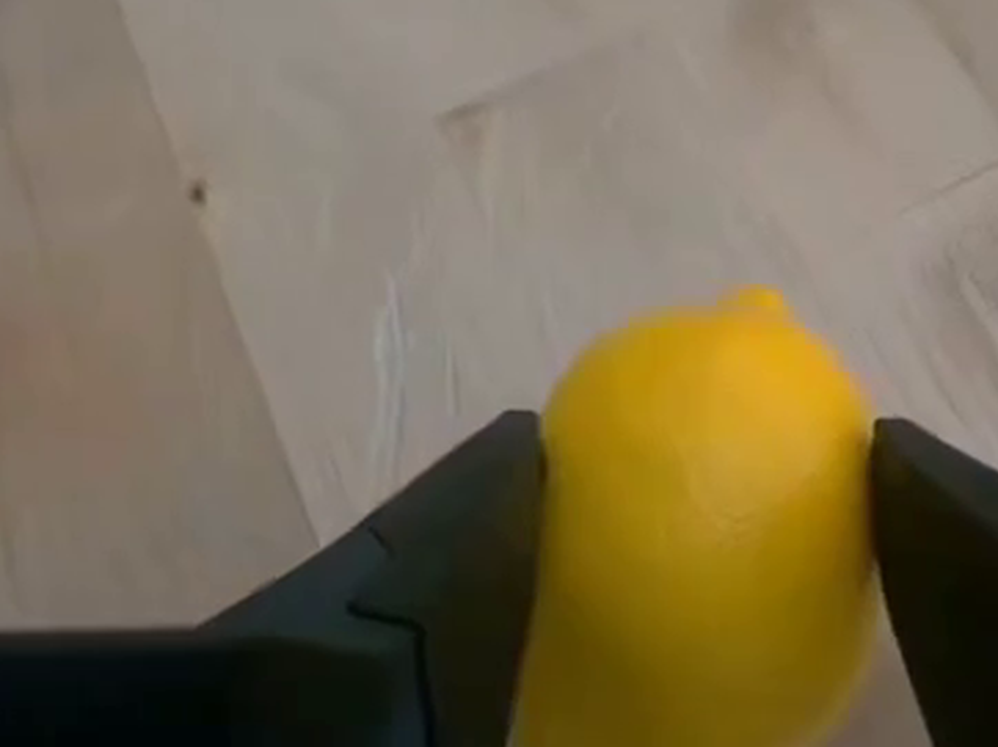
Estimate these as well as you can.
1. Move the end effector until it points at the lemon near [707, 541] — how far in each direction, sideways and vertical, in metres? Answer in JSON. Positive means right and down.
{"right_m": -0.003, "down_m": 0.002}
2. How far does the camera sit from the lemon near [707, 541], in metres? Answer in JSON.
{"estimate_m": 0.095}
